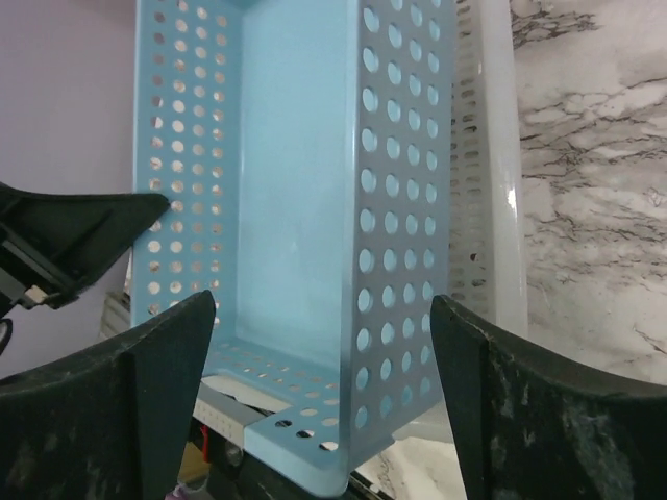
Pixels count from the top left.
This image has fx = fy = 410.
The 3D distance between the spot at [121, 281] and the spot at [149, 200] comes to four hundred seventy-two millimetres.
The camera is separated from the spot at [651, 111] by two hundred forty-one millimetres.
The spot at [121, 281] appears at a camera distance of six hundred eighty-one millimetres.
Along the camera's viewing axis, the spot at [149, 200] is two hundred eighty millimetres out.
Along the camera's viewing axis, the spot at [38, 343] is six hundred fifteen millimetres out.
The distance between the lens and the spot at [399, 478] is three hundred thirty-one millimetres.
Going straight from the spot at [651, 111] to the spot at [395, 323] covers two hundred twelve millimetres.
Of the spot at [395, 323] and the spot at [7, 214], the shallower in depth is the spot at [395, 323].
